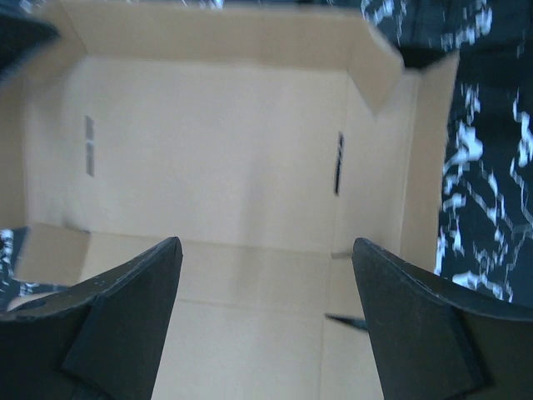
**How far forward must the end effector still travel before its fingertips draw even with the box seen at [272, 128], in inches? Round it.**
approx. 8 in

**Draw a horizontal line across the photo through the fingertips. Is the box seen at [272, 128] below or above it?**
above

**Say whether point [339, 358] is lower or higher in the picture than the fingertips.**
lower

